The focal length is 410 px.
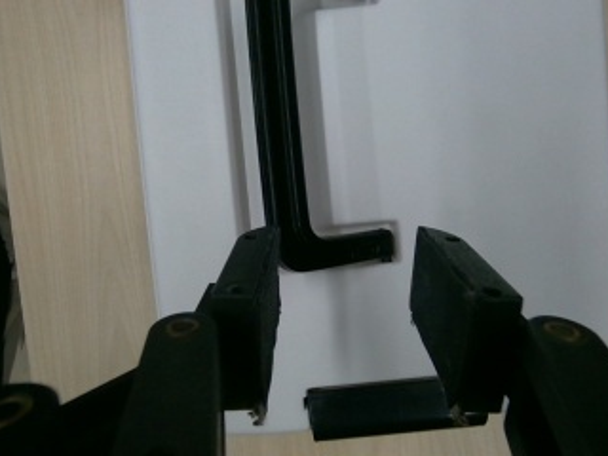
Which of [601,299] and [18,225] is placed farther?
[18,225]

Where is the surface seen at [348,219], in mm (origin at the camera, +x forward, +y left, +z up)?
(153, -16, 3)

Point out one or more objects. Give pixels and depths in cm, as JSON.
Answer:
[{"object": "latch", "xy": [373, 403], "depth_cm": 15.4}, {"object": "handle", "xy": [322, 249], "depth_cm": 14.6}]

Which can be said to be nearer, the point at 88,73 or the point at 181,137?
the point at 181,137

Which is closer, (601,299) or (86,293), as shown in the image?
(601,299)

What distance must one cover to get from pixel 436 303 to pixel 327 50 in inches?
4.10

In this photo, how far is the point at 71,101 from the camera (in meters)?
0.294

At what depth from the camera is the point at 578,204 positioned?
15.1cm

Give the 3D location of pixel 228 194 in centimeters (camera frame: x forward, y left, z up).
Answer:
(15.2, 2.8, 1.2)

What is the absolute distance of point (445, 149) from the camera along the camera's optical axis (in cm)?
15.1

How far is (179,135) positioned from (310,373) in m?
0.101

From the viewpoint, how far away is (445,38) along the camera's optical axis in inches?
5.87

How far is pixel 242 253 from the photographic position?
3.51 inches

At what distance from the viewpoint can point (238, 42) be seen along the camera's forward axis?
0.494 ft

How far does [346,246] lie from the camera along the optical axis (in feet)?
0.484

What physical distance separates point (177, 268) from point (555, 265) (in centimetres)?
13.9

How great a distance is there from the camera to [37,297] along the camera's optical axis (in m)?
0.301
